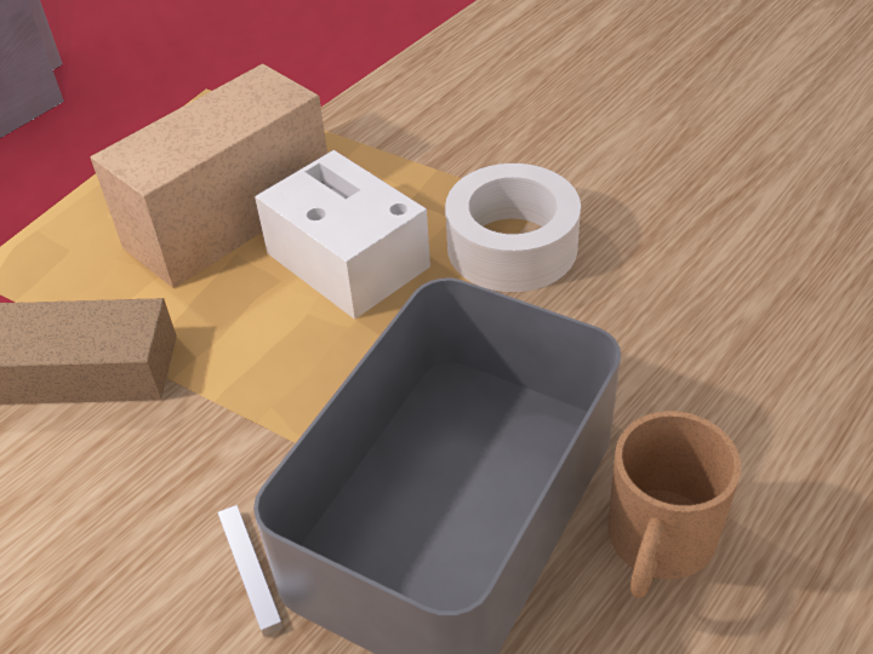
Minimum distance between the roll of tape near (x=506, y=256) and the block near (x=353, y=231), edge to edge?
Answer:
Around 0.019 m.
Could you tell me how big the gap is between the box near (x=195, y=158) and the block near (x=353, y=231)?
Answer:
Around 0.026 m.
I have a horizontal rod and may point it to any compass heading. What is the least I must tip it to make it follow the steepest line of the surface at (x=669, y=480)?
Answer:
Around 88°.
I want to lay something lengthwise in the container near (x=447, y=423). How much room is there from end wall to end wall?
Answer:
Around 0.239 m.
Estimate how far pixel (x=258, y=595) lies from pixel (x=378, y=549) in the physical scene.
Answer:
Around 0.086 m.
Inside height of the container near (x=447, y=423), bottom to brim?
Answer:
Around 0.091 m.
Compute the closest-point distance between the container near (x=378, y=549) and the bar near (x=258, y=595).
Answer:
Around 0.005 m.
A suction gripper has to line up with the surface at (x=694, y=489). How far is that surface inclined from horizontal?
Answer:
Around 88°.
